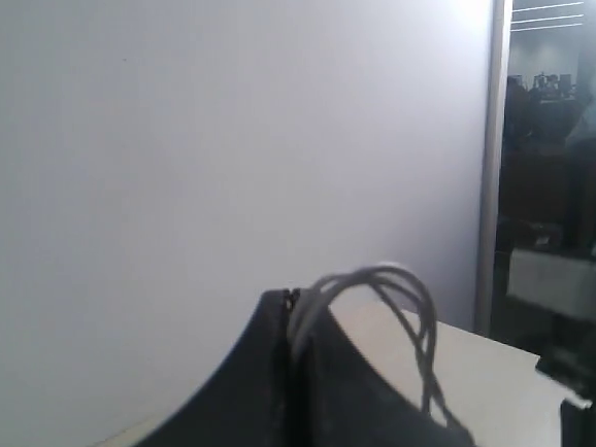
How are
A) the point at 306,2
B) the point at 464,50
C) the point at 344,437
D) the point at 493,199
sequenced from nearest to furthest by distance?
the point at 344,437
the point at 306,2
the point at 464,50
the point at 493,199

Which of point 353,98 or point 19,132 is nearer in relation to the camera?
point 19,132

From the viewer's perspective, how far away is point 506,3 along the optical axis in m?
1.22

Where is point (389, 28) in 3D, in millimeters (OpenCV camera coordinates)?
(177, -378, 970)

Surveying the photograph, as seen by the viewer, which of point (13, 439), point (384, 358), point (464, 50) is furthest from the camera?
point (464, 50)

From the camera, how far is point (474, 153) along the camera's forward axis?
134.1 centimetres

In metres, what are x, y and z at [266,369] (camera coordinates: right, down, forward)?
(-0.005, 0.023, 0.084)

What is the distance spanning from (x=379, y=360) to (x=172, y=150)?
507 millimetres

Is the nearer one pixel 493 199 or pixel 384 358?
pixel 384 358

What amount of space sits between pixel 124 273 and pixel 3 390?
18.8 centimetres

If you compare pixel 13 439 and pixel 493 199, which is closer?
pixel 13 439

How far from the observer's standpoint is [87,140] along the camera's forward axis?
23.85 inches

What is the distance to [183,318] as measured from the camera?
772 mm

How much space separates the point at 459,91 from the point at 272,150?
2.018 ft

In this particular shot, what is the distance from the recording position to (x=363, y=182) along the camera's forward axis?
39.95 inches

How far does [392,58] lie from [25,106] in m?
0.69

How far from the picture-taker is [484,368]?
879 millimetres

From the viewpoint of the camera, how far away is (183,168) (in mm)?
709

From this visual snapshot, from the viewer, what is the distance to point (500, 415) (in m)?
0.76

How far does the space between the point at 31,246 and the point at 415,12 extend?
2.732ft

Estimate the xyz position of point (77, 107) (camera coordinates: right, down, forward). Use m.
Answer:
(-0.260, -0.137, 0.589)

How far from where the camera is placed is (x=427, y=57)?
1.09 meters

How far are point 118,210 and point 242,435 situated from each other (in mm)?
634
